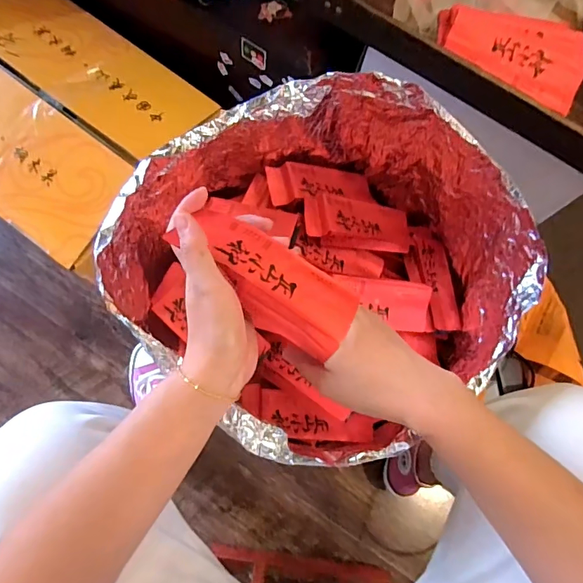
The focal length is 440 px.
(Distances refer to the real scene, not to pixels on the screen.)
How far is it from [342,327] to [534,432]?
0.196m

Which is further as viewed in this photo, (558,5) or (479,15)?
(558,5)

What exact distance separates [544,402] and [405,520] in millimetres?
501

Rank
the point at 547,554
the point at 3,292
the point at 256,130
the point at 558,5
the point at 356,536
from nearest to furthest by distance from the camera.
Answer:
the point at 547,554, the point at 256,130, the point at 558,5, the point at 356,536, the point at 3,292

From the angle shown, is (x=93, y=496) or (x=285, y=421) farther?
(x=285, y=421)

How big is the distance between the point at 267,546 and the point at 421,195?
0.634m

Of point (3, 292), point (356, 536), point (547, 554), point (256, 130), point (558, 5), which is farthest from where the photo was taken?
point (3, 292)

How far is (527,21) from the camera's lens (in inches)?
18.92

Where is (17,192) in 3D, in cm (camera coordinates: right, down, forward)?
(-35.0, -12.6, 55.9)

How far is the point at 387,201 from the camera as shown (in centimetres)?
59.4

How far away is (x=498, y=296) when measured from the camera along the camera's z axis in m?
0.444

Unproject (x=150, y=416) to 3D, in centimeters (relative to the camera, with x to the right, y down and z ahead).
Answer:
(-9.3, 8.2, 28.9)

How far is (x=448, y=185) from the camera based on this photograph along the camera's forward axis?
47.4cm

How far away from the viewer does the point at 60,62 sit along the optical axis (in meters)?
0.606

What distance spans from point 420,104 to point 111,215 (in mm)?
307

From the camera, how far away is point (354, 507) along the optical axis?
0.782m

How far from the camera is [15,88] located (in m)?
0.574

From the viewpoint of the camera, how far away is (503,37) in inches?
18.22

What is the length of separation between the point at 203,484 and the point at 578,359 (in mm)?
697

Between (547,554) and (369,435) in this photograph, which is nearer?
(547,554)

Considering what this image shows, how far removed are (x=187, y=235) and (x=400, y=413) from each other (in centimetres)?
18.7

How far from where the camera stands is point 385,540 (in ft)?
2.504

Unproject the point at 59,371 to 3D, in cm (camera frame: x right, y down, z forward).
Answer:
(-43.0, 14.9, 81.1)
